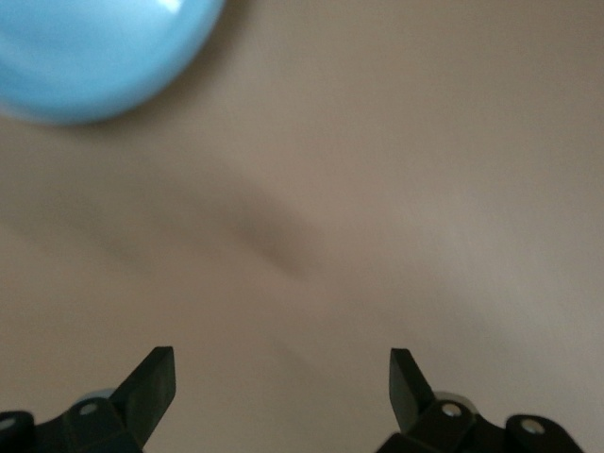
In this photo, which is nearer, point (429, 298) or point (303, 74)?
point (303, 74)

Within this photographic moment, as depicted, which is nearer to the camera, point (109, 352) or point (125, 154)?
point (125, 154)

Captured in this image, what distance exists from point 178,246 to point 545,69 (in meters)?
0.246

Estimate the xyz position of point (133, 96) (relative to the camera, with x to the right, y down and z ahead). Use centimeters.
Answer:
(-9.3, -7.2, 19.6)

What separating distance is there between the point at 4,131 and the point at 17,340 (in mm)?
138

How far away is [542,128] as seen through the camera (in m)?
0.219

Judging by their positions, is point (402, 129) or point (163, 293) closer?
point (402, 129)

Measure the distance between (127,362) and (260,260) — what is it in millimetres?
119

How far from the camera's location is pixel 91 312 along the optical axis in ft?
0.797

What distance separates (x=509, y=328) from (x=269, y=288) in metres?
0.164

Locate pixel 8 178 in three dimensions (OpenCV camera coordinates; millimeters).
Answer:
(-184, -32, 224)

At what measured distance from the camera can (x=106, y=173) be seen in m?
0.223

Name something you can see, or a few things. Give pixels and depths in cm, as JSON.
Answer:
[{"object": "blue plate", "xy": [95, 47], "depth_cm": 20.2}]

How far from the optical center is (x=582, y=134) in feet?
0.720

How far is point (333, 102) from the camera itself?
215 mm

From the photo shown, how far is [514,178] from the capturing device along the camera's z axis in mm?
225

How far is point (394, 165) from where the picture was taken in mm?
223

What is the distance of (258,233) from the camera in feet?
0.760
